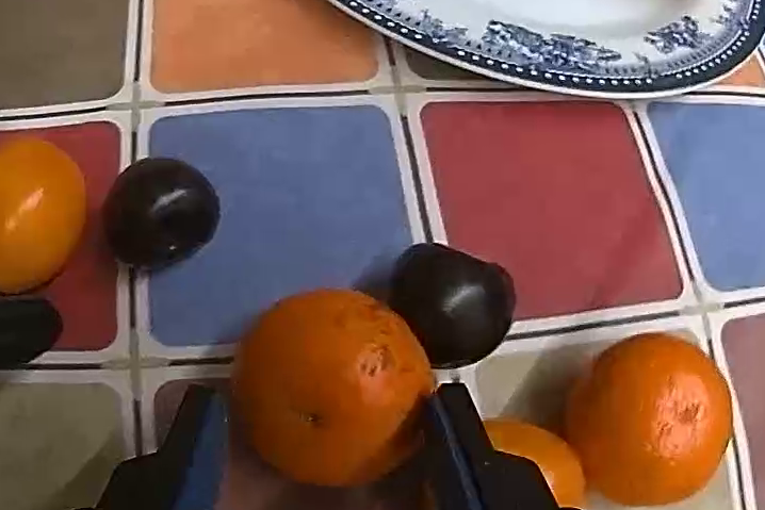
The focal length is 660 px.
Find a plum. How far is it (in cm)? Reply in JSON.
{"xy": [451, 301], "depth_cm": 13.9}
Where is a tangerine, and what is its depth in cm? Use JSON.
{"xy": [652, 417], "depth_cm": 12.2}
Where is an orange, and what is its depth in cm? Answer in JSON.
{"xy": [332, 388], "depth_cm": 11.9}
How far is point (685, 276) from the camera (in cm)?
17.0
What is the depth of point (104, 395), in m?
0.150
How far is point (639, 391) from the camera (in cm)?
12.5
